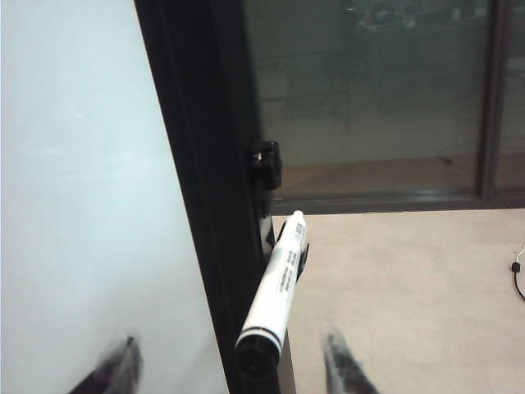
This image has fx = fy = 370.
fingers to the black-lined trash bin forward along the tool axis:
not found
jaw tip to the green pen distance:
not in the image
